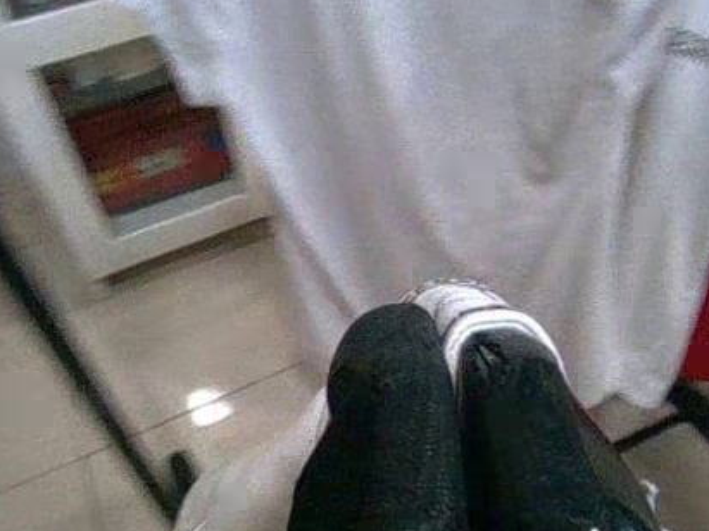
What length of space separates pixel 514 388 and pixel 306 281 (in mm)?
642

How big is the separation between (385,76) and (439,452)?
47.5 cm

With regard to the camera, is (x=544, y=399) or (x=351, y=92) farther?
(x=351, y=92)

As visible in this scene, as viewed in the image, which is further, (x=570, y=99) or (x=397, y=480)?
(x=570, y=99)

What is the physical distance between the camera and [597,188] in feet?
1.70

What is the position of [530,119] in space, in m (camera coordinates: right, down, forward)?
(0.125, -0.103, 0.494)

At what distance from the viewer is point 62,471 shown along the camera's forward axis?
36.93 inches

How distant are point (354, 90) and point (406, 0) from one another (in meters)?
0.08

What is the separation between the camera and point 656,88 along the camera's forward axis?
1.631ft

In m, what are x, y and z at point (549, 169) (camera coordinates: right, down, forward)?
(0.145, -0.071, 0.517)

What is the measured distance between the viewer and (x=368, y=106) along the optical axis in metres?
0.54

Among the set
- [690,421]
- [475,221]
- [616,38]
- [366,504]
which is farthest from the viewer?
[690,421]

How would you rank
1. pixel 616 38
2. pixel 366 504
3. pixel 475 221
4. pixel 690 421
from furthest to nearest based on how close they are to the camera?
pixel 690 421, pixel 475 221, pixel 616 38, pixel 366 504

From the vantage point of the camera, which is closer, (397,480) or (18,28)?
(397,480)

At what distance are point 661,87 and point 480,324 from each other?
0.48m

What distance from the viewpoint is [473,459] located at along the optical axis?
68 mm

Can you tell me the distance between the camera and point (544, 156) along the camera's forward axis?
1.674ft

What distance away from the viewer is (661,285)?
611 millimetres

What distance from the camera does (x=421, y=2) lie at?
18.35 inches

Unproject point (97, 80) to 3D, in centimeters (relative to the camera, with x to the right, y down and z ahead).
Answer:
(-36.7, -26.5, 103.6)

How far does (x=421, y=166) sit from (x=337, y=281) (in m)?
0.17

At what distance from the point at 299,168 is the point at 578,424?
54.7 centimetres

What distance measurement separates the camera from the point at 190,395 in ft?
3.35
